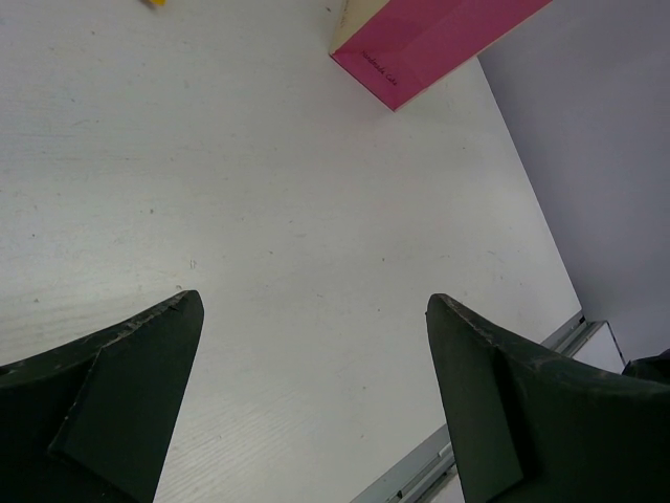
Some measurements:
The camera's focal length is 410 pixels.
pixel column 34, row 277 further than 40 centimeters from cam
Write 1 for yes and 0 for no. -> 0
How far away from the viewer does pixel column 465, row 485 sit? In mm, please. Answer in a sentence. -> In this image, the depth of pixel column 465, row 485 is roughly 109 millimeters.
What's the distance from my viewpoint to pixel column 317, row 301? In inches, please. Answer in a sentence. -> From where the picture was taken, pixel column 317, row 301 is about 13.6 inches away.
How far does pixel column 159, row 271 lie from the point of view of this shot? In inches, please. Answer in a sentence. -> The range from the camera to pixel column 159, row 271 is 10.6 inches.
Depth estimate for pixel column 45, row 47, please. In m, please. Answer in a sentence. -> Seen from the camera, pixel column 45, row 47 lies at a depth of 0.266 meters.
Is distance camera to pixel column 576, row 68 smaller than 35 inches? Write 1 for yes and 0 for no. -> 1
